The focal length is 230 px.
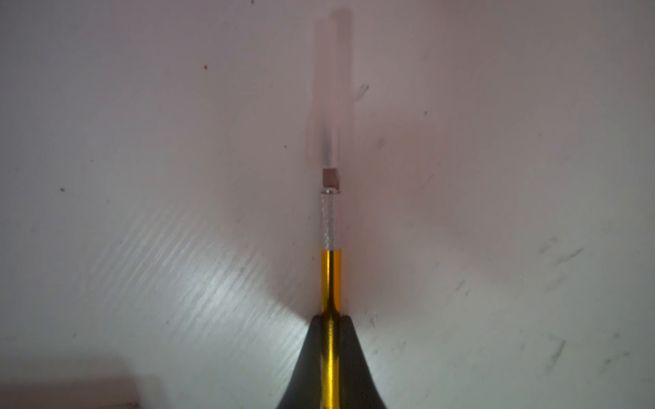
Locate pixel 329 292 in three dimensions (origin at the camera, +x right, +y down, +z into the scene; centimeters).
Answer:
(0.0, 3.4, 9.2)

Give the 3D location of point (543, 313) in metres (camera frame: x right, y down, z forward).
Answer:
(0.093, 0.045, 0.098)

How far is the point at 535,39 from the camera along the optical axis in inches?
3.08

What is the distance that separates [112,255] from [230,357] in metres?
0.059

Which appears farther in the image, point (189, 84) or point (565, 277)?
point (565, 277)

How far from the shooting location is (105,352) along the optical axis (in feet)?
0.302

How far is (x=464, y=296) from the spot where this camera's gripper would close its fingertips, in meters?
0.058

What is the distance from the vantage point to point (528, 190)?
0.088 m

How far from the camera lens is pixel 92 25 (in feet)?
0.232

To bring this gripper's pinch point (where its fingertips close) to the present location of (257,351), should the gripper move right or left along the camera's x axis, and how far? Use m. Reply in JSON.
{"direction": "left", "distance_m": 0.030}

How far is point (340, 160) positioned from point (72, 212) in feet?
0.317

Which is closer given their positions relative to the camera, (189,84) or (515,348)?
(189,84)

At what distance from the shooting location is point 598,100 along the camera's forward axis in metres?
0.083

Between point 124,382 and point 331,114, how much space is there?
13.2 centimetres

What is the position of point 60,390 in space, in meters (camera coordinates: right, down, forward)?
(-0.111, 0.073, 0.095)

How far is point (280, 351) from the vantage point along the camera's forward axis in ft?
0.319

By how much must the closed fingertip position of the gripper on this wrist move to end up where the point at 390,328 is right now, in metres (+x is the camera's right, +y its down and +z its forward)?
(0.026, 0.000, 0.002)

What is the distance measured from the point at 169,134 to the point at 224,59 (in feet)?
0.098

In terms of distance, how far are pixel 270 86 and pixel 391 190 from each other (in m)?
0.055

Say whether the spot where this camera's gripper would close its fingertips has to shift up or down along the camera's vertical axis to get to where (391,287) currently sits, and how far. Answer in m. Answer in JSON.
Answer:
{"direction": "up", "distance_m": 0.017}

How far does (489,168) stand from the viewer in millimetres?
86

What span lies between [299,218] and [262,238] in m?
0.016

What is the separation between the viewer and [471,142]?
8.4cm

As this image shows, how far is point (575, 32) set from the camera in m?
0.078
